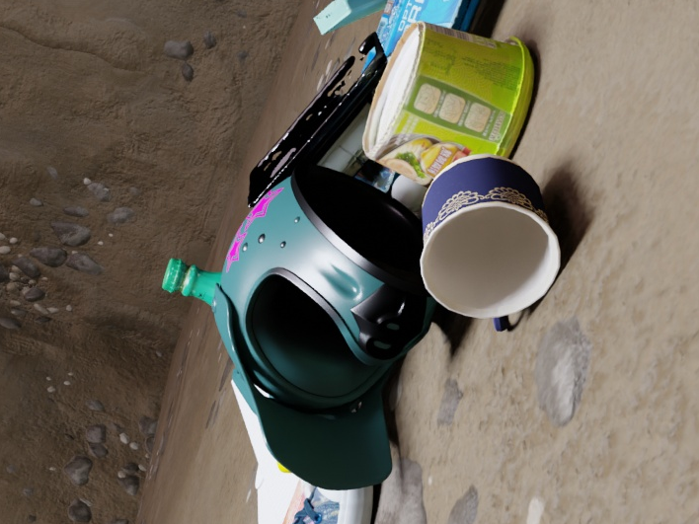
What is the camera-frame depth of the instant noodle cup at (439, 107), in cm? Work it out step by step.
Edges: (370, 103), (530, 102)
Actual span parallel to the image plane ≈ 13.3 cm
Span in the image = √((530 − 370)² + (103 − 102)²) = 160 px
Focal length ≈ 910 px
Distance = focal length × actual span ÷ span in the image = 910 × 13.3 ÷ 160 = 75.6 cm
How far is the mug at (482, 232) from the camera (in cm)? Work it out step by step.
Edges: (497, 156), (497, 330)
Actual span parallel to the image plane ≈ 11.7 cm
Span in the image = 330 − 156 = 174 px
Distance = focal length × actual span ÷ span in the image = 910 × 11.7 ÷ 174 = 61.2 cm
